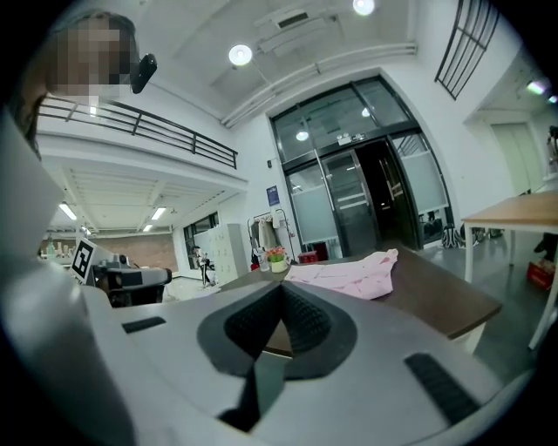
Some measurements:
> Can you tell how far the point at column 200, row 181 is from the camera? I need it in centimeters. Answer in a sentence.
The point at column 200, row 181 lies at roughly 233.8 centimeters from the camera.
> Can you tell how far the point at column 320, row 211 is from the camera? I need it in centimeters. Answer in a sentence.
The point at column 320, row 211 lies at roughly 294.2 centimeters from the camera.
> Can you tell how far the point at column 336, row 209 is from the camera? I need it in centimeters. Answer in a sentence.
The point at column 336, row 209 lies at roughly 273.0 centimeters from the camera.
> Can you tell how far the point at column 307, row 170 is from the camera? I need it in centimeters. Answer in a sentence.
The point at column 307, row 170 lies at roughly 309.1 centimeters from the camera.
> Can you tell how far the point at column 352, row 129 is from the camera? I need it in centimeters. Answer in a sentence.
The point at column 352, row 129 lies at roughly 255.6 centimeters from the camera.
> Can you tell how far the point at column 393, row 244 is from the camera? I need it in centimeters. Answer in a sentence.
The point at column 393, row 244 lies at roughly 244.1 centimeters from the camera.
